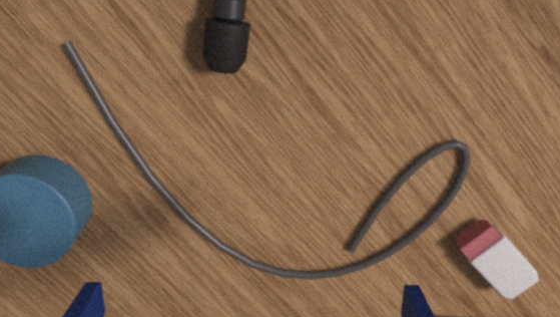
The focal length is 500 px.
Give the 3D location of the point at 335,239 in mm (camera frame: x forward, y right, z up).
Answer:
(308, 33, -49)

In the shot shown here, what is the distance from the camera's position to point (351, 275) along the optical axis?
1.044 ft

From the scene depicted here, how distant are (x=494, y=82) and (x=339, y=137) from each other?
89mm

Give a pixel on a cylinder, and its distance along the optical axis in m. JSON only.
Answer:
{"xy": [30, 211], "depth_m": 0.265}

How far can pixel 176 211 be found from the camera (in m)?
0.293

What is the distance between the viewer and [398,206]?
30.0cm

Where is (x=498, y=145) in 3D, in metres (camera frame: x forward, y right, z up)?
(0.287, 0.125, 0.007)

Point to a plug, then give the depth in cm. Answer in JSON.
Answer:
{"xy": [226, 33], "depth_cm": 23.7}

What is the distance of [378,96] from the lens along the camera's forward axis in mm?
274

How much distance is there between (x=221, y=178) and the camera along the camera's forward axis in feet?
0.955

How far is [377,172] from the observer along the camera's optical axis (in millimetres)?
292

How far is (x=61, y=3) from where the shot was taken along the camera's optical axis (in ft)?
0.826

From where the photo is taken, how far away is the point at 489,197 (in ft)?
0.981
